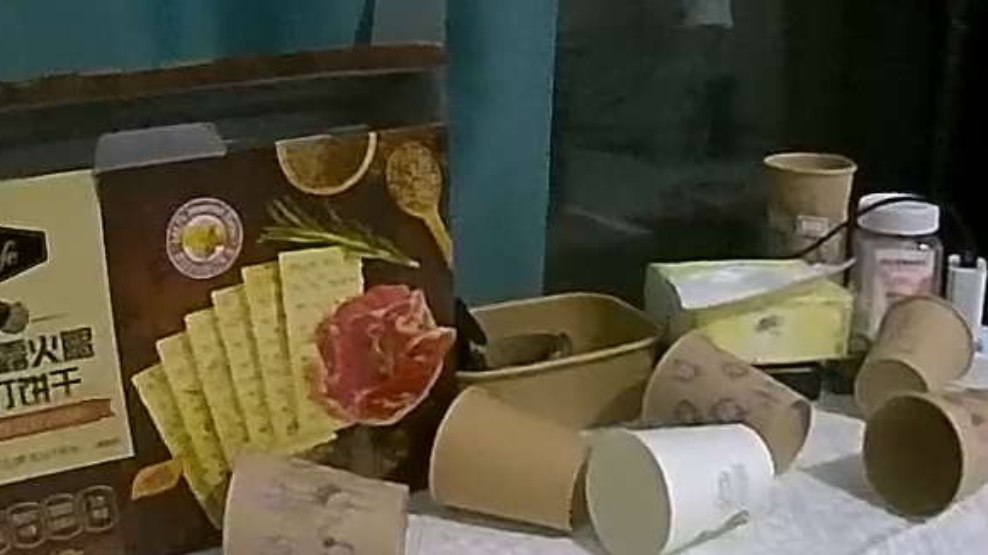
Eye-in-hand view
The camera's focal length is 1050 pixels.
Question: In a vertically flipped version of this photo, is the cup on the right or left?
A. left B. right
Answer: B

Question: Set down on a tray, which would leave less free space on it, the cracker box at 111,287 or the cup?
A. the cracker box B. the cup
Answer: A

Question: Gust hitting the cup on its centre-facing side: would it move right or left in the photo?
A. right B. left
Answer: A

Question: Is the cracker box at 111,287 closest to the left or right edge of the photo?
A. left B. right
Answer: A

Question: Which of the cracker box at 111,287 or the cup would be the wrong answer to 'which is bigger in real life?'
A. the cracker box B. the cup
Answer: B

